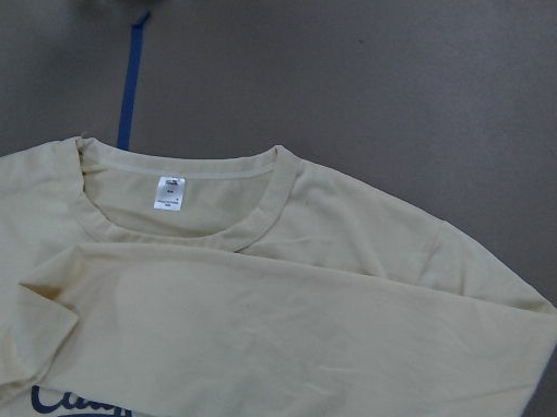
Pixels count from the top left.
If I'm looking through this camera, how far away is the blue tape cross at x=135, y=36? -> Roughly 16.6 inches.
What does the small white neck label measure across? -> Roughly 0.9 inches.
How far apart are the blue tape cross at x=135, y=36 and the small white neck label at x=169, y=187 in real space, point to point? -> Roughly 5.5 inches.
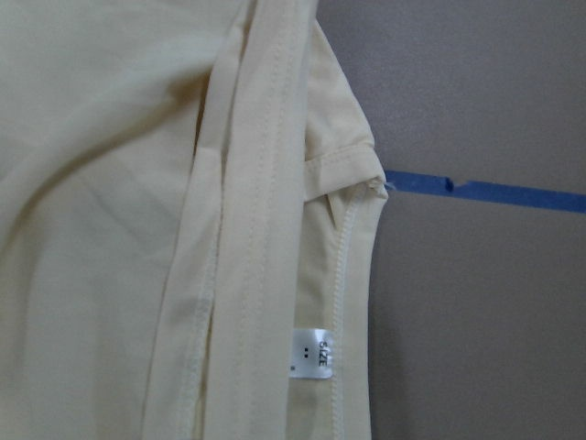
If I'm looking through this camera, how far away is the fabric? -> Roughly 7.0 inches.
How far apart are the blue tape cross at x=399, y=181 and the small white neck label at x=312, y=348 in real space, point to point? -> Roughly 3.5 inches.
